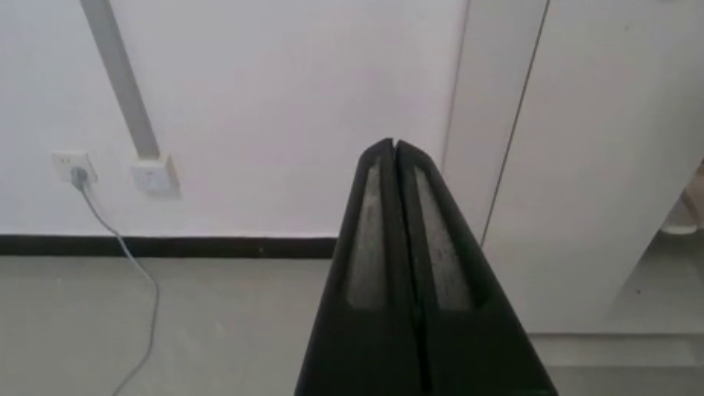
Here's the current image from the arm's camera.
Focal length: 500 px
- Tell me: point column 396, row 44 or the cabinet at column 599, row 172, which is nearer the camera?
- The cabinet at column 599, row 172.
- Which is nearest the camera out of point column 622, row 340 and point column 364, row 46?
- Point column 364, row 46.
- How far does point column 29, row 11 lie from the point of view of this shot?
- ~62.8 cm.
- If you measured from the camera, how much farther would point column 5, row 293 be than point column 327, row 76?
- ~20.8 cm.
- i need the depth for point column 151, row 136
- ~76.2 cm.
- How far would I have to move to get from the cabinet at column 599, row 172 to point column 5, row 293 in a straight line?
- ~99.4 cm.
